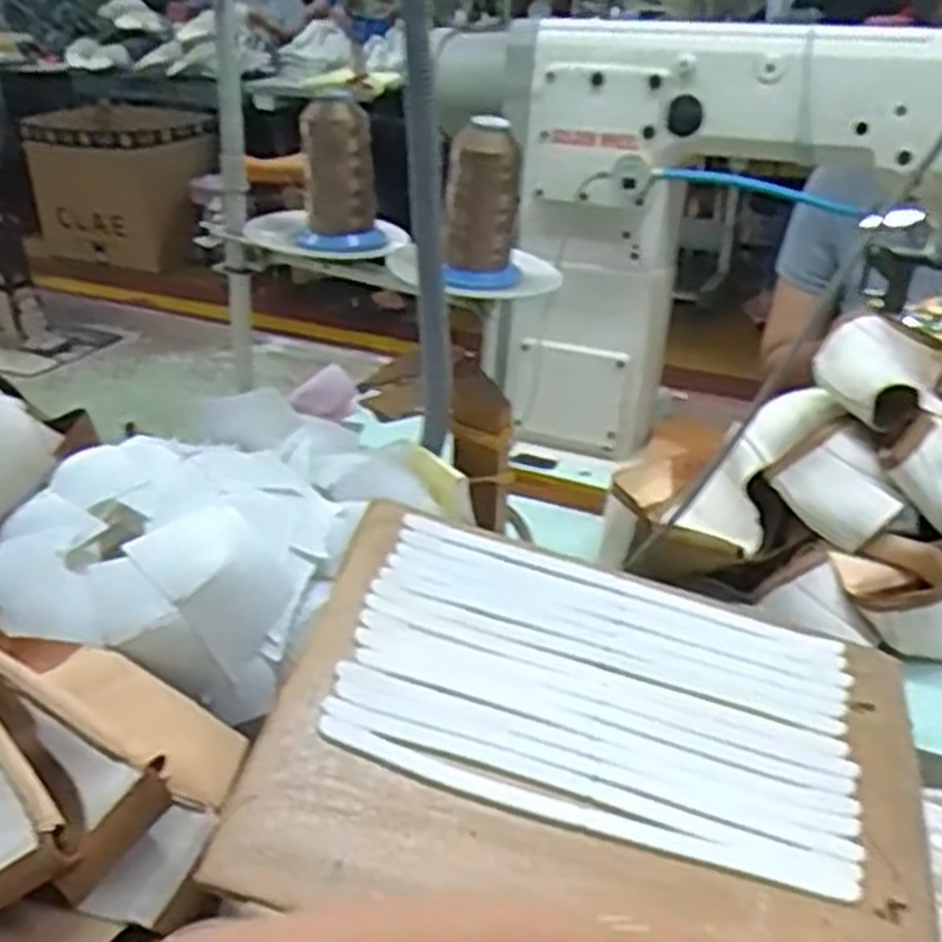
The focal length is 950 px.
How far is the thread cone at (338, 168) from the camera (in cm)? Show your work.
Endpoints: (333, 100), (344, 235)
Real size ≈ 10.6 cm
Apparent size = √((344 - 333)² + (235 - 100)²) = 135 px
Depth = focal length × real size / apparent size = 950 × 10.6 / 135 = 74.6 cm
